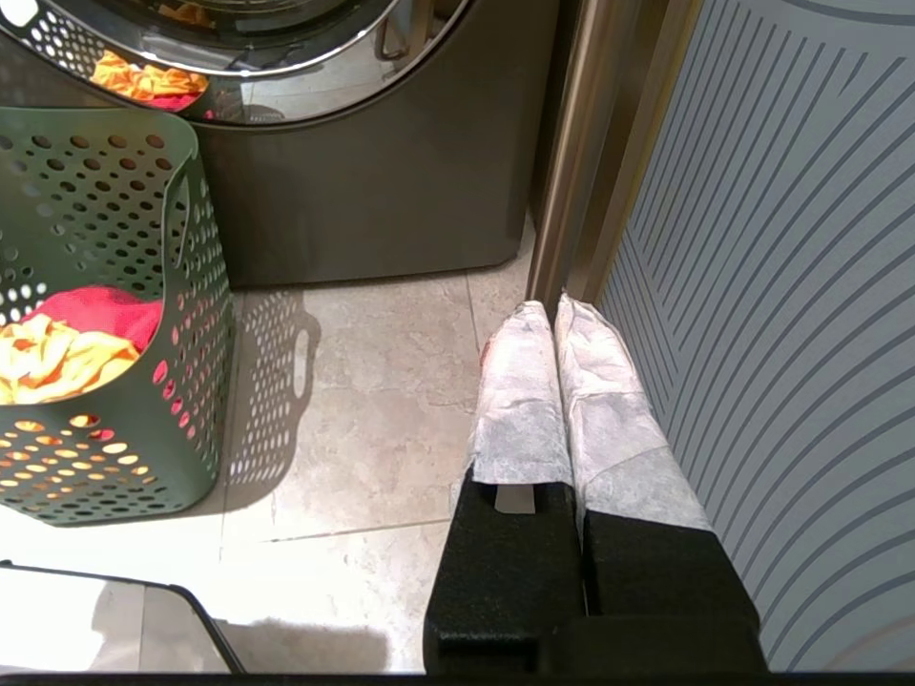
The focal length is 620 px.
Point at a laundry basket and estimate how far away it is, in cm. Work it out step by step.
Pixel: (47, 197)
Edges: (61, 110), (61, 525)
Apparent size = 525 - 110 = 415 px
True size ≈ 45.5 cm
Depth = focal length × true size / apparent size = 620 × 45.5 / 415 = 68.0 cm
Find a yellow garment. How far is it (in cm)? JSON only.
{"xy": [149, 83], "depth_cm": 64.6}
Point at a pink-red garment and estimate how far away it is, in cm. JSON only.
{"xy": [98, 307], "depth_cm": 70.2}
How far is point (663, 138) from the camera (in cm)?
38.7
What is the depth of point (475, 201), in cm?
86.8
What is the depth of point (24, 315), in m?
0.752
